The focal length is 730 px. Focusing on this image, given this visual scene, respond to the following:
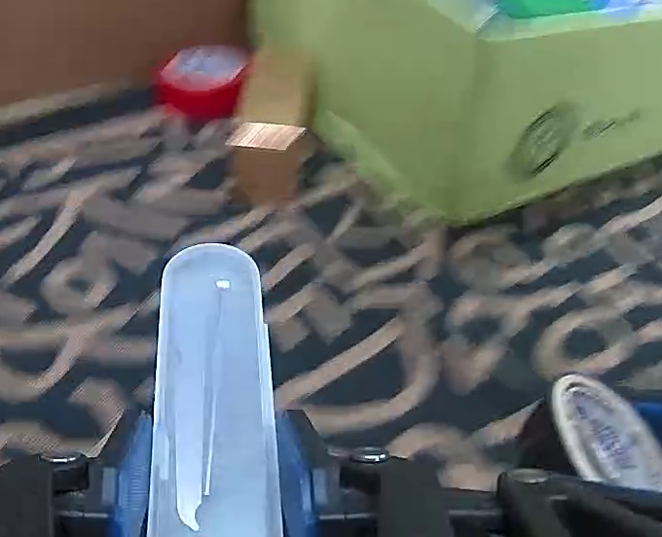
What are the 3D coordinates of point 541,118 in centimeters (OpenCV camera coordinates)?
(8.2, -5.6, 26.6)

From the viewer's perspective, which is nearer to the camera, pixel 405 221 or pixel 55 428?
pixel 55 428

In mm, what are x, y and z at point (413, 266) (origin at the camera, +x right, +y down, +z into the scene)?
(30, -1, 260)

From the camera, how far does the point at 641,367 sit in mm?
237

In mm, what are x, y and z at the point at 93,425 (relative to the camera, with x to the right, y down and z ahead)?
(-64, 44, 188)

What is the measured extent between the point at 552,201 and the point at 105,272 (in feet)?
0.623

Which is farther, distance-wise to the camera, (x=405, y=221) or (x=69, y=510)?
(x=405, y=221)

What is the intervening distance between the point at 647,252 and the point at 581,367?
8.6cm

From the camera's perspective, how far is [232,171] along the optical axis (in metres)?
0.290

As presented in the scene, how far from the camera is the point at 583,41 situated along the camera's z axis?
0.248 m

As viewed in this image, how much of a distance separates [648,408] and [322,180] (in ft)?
0.544

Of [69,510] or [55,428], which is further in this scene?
[55,428]

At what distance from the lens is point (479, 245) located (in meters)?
0.276

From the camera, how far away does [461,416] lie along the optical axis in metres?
0.211

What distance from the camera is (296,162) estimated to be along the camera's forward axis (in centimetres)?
26.3

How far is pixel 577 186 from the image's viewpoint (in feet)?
1.052

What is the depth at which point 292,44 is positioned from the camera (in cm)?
32.9

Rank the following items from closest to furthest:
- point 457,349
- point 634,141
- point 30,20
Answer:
point 457,349 < point 30,20 < point 634,141

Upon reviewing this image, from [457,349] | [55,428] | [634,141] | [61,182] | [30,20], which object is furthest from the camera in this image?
[634,141]

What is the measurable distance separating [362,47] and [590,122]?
0.332 feet

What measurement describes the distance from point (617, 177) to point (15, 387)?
0.283 metres

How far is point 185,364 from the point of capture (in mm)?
164
